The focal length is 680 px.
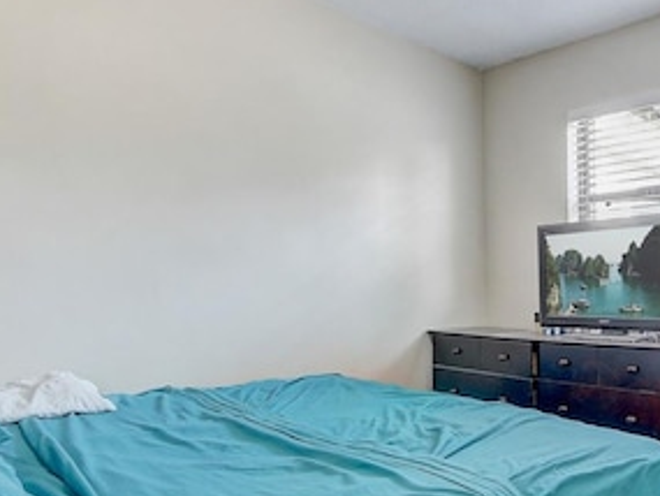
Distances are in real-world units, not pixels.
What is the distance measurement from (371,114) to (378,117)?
5 centimetres

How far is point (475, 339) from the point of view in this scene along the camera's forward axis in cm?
355

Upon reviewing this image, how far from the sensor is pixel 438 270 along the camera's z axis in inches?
157

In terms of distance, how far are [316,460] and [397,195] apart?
2311mm

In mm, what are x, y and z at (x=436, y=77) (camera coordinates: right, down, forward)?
(661, -1016, 4083)

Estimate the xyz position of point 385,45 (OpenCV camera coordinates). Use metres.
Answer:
(0.33, -1.12, 3.84)

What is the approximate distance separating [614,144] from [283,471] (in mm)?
2781

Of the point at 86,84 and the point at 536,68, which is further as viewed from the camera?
the point at 536,68

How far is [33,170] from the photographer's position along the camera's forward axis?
2.81 meters

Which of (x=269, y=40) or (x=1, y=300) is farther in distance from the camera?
(x=269, y=40)

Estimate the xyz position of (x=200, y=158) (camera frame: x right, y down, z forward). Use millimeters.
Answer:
(-555, -394, 3196)

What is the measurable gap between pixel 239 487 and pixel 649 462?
993mm

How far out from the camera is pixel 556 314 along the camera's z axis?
337 centimetres

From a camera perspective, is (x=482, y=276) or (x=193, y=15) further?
(x=482, y=276)

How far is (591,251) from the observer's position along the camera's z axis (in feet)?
10.5

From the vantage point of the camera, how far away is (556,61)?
3842 mm

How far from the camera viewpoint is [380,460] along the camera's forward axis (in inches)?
64.2

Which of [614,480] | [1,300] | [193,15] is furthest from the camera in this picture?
[193,15]

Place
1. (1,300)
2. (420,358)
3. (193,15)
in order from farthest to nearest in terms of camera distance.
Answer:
1. (420,358)
2. (193,15)
3. (1,300)

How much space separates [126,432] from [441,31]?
2695 mm

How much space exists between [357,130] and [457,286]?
1.12m

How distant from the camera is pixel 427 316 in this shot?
3.92 m

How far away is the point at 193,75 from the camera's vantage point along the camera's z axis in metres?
3.20
